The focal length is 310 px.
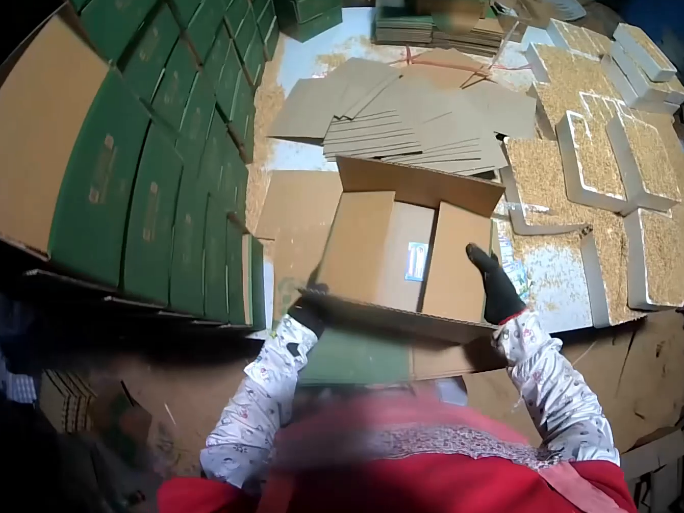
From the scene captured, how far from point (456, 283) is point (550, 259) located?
40.8 centimetres

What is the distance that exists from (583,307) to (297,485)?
74.7cm

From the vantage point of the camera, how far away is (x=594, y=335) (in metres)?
1.226

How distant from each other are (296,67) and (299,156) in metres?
0.375

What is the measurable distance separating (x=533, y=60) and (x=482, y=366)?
103.9 centimetres

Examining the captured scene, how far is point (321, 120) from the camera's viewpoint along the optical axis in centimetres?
76.8

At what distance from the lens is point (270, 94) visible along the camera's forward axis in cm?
84.0

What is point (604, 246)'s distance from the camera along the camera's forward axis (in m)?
0.560

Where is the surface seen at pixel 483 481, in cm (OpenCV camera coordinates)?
(10.7, 18.6, 18.6)

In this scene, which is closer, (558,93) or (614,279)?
(614,279)

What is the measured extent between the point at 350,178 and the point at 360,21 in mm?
892

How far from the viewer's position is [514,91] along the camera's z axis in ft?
2.477

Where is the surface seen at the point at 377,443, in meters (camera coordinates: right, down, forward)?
(0.028, 0.173, 0.252)

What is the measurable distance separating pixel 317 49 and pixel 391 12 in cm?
28.8

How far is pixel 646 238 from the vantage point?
18.83 inches

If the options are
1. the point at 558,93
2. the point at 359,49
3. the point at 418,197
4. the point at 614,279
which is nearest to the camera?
the point at 418,197

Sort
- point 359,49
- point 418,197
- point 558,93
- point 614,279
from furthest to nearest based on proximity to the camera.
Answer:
point 359,49, point 558,93, point 614,279, point 418,197

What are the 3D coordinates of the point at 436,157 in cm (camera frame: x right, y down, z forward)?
(21.7, -22.9, 67.9)

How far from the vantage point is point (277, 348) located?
42.8 cm

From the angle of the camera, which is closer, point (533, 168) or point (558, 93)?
point (533, 168)

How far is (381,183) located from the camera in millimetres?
464

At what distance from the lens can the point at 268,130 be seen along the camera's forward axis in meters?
0.804
